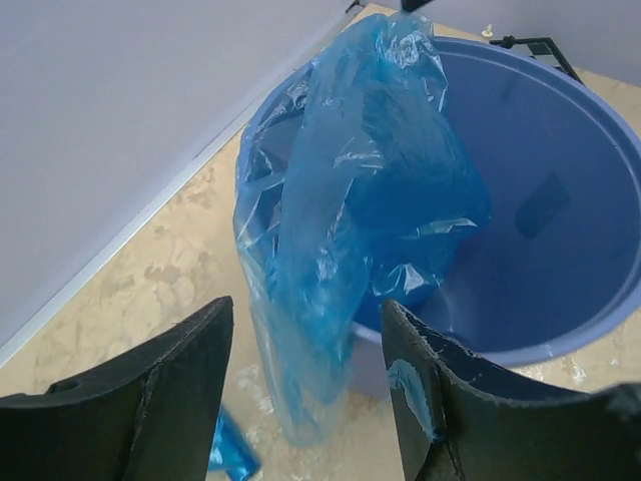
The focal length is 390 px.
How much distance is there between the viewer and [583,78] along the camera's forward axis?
697 mm

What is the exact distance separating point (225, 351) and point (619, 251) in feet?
0.75

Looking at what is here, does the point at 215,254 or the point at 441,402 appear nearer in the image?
the point at 441,402

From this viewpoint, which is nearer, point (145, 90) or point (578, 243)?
point (578, 243)

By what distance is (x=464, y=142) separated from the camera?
13.26 inches

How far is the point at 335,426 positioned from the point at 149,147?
0.43 metres

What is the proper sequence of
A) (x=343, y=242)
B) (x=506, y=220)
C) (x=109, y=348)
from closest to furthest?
(x=343, y=242)
(x=506, y=220)
(x=109, y=348)

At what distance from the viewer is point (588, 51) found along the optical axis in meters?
0.70

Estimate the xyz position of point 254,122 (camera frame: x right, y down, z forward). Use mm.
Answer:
(-45, -75, 242)

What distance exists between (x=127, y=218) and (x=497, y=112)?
484 mm

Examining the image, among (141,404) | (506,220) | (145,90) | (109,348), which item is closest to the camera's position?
(141,404)

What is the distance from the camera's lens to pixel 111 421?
0.201 feet

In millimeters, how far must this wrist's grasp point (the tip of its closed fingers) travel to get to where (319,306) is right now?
20

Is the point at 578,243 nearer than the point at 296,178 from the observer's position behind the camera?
No

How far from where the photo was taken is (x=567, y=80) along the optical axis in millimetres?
266

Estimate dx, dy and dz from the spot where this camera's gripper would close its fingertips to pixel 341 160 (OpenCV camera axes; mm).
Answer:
(15, -62, 28)

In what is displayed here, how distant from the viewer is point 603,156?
25.9 centimetres

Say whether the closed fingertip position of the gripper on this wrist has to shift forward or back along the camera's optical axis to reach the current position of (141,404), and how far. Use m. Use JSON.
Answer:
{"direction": "back", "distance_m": 0.077}

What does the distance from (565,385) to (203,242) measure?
46.8 cm

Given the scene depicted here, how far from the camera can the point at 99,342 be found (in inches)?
17.94

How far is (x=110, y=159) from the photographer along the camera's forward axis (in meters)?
0.49

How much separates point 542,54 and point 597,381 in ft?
1.88

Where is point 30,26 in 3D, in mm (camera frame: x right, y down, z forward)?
(-276, -202, 361)

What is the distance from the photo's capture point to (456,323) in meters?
0.43

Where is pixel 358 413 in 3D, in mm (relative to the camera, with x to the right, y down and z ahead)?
(33, 181, 414)

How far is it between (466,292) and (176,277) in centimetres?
35.2

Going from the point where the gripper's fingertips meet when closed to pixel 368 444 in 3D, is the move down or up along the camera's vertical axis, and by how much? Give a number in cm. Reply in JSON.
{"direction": "down", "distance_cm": 18.2}
